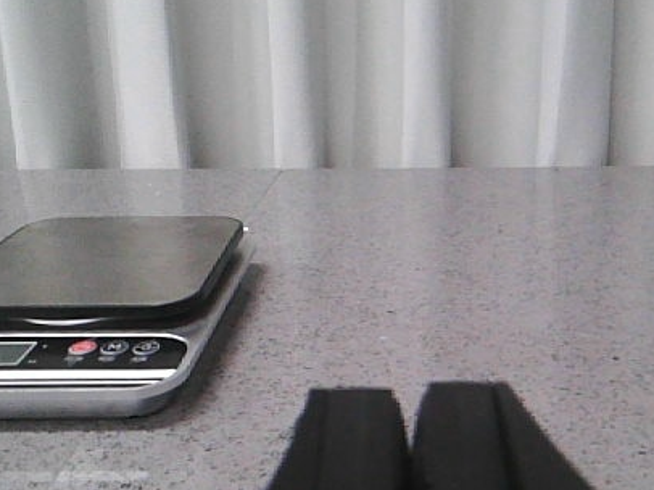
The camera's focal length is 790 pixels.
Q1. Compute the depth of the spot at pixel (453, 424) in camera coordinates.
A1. 10.2 centimetres

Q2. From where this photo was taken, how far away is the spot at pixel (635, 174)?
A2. 74.2 centimetres

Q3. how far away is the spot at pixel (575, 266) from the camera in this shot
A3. 51.3 centimetres

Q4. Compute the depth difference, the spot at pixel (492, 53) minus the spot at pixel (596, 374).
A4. 39.4 centimetres

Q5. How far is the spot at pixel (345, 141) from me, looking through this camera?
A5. 81.5 centimetres

